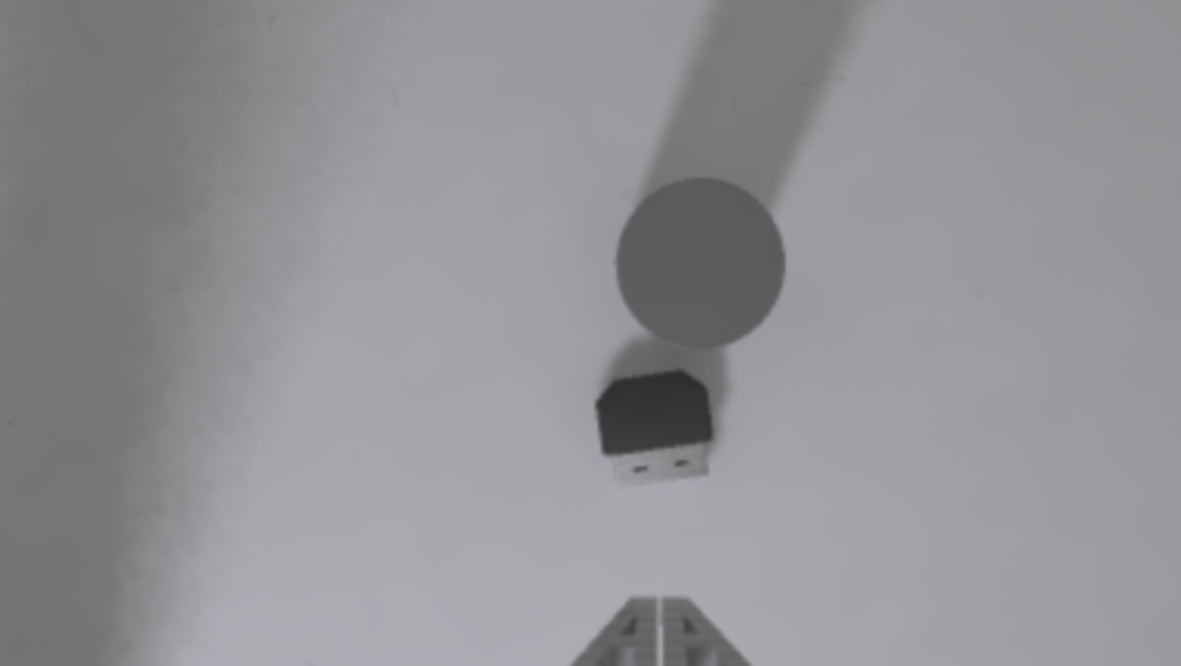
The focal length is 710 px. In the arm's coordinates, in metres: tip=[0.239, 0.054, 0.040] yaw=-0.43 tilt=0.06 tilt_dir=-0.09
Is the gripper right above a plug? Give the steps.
Plug: at (654, 428)
Where the gripper would land: (641, 458)
Gap right in the picture ≈ 0.004 m
Gap up in the picture ≈ 0.010 m
Picture right, in the arm's axes = (cos(yaw), sin(yaw)) = (cos(-0.43), sin(-0.43)) = (0.909, -0.417)
Picture up, in the arm's axes = (-sin(yaw), cos(yaw)) = (0.417, 0.909)
Move = gap right · picture right + gap up · picture up = 0.004 · (0.909, -0.417) + 0.010 · (0.417, 0.909) = (0.008, 0.007) m
New position = tip + move = (0.239, 0.054) + (0.008, 0.007) = (0.247, 0.061) m
Length of the move = √(0.008² + 0.007²) = 0.011 m
Lined up (within 0.02 m)? 0.011 < 0.02, so yes
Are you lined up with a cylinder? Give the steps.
Cylinder: at (700, 265)
Where the gripper would land: (641, 458)
Gap right in the picture ≈ 0.012 m
Gap up in the picture ≈ 0.060 m
Picture right, in the arm's axes = (cos(yaw), sin(yaw)) = (cos(-0.43), sin(-0.43)) = (0.909, -0.417)
Picture up, in the arm's axes = (-sin(yaw), cos(yaw)) = (0.417, 0.909)
Move = gap right · picture right + gap up · picture up = 0.012 · (0.909, -0.417) + 0.060 · (0.417, 0.909) = (0.036, 0.050) m
New position = tip + move = (0.239, 0.054) + (0.036, 0.050) = (0.275, 0.104) m
Length of the move = √(0.036² + 0.050²) = 0.062 m
Lined up (within 0.02 m)? 0.062 ≥ 0.02, so no
